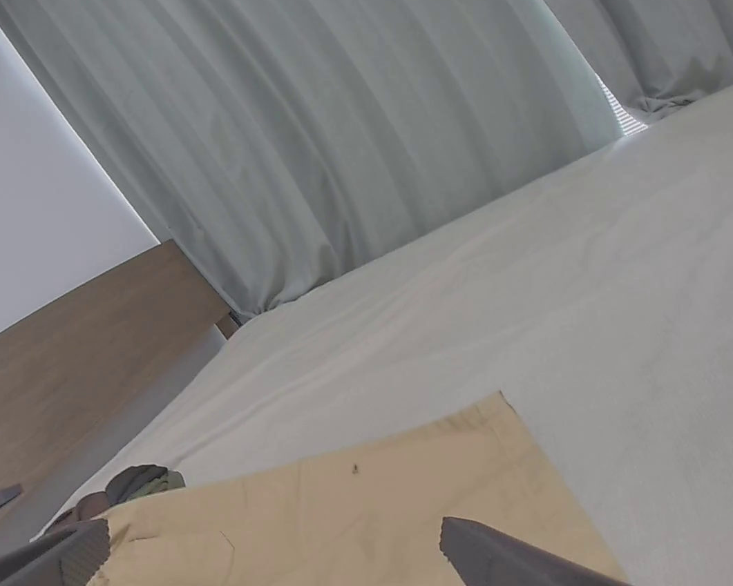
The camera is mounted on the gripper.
<question>Pick the nearer of point (165, 548) and point (258, 282).</question>
<answer>point (165, 548)</answer>
<question>Pick the nearer of point (110, 174) and point (87, 300).</question>
<answer>point (87, 300)</answer>
<question>Pick the nearer of point (148, 340) and point (92, 426).</question>
<answer>point (92, 426)</answer>
<question>From the camera's point of view, is point (311, 201) more than 700 mm away? Write 1 for yes and 0 for no.</question>
<answer>1</answer>
